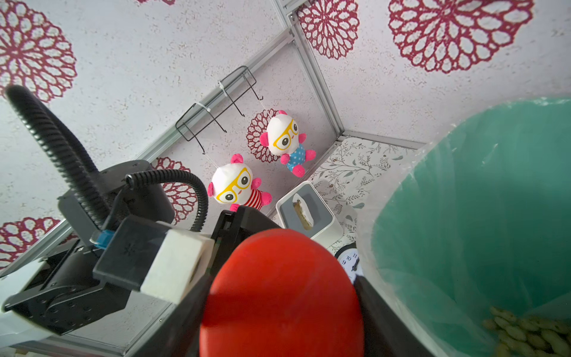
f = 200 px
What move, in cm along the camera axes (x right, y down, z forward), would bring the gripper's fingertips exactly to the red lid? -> (-0.1, -0.3, -1.8)
